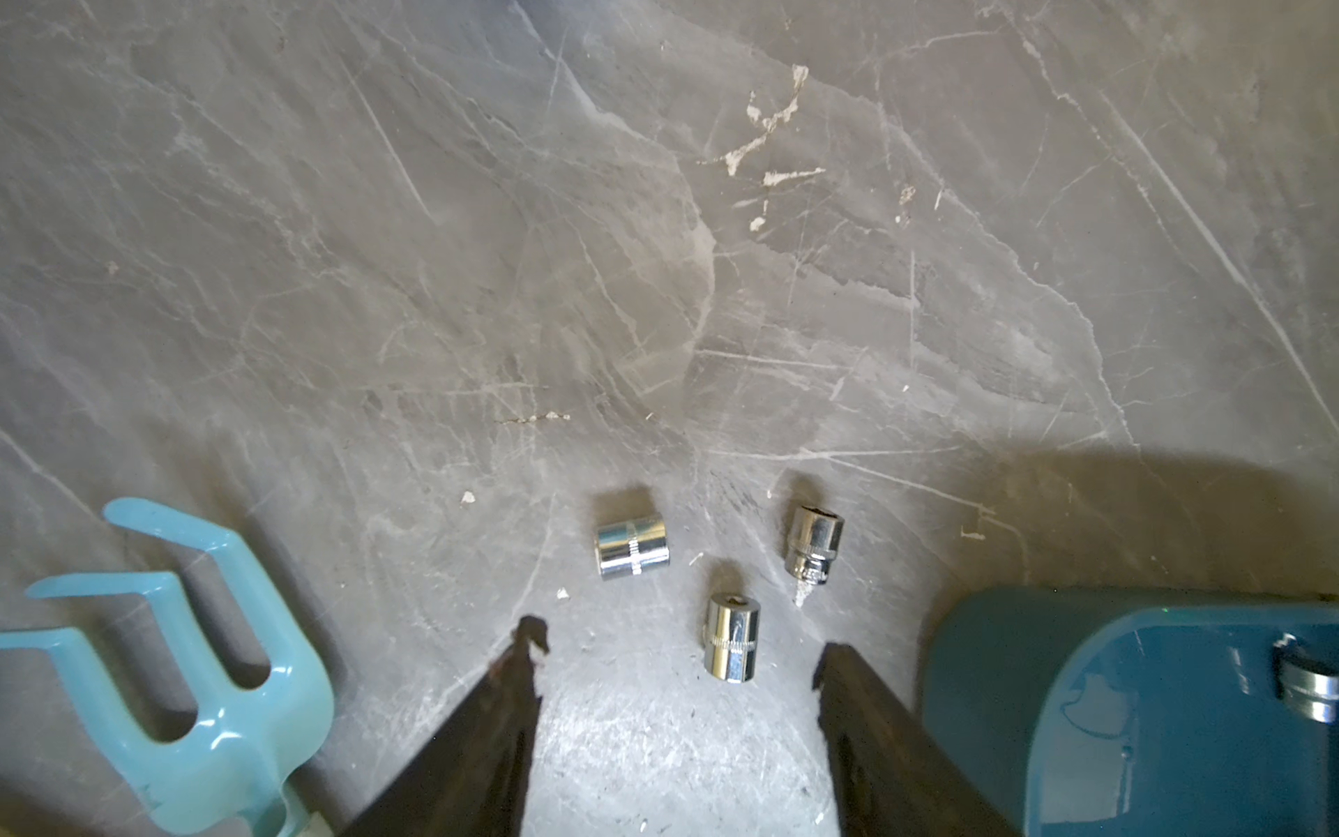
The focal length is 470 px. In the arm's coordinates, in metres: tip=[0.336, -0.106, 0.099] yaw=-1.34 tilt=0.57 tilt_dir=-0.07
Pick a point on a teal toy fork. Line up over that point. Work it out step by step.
Teal toy fork: pixel (252, 729)
Going straight down, the gripper lands at: (633, 573)
Gap right in the picture ≈ -0.126 m
Gap up in the picture ≈ -0.044 m
Picture right, in the arm's axes = (cos(yaw), sin(yaw)) = (cos(-1.34), sin(-1.34)) = (0.229, -0.973)
Picture up, in the arm's axes = (-sin(yaw), cos(yaw)) = (0.973, 0.229)
Move = gap right × picture right + gap up × picture up = -0.126 × (0.229, -0.973) + (-0.044) × (0.973, 0.229) = (-0.072, 0.113) m
Goal = tip + move = (0.336, -0.106) + (-0.072, 0.113) = (0.264, 0.007) m
Distance to move = √((-0.072)² + 0.113²) = 0.134 m
Lined up already (within 0.02 m)? 0.134 ≥ 0.02, so no
